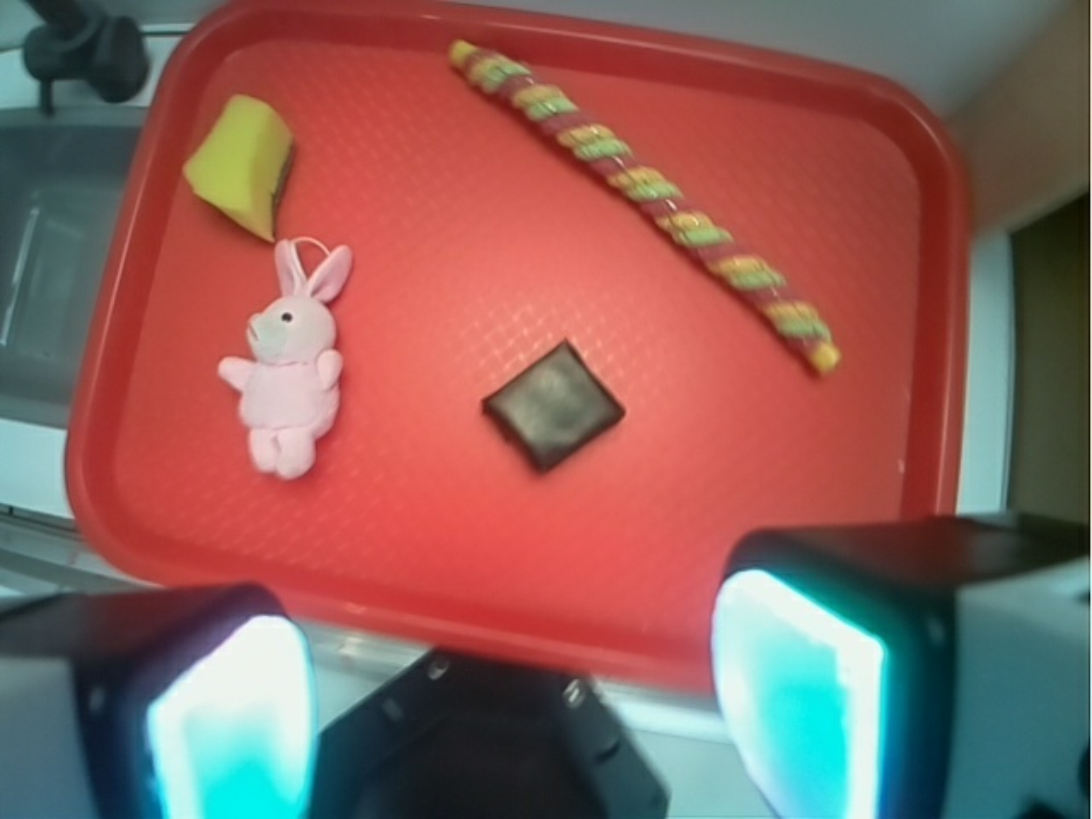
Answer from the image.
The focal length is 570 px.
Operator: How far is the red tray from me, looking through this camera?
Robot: Estimated at 256 mm.
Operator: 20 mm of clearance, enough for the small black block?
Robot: Nope
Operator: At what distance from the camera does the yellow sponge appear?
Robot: I'd say 245 mm.
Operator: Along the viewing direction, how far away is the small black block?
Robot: Approximately 239 mm.
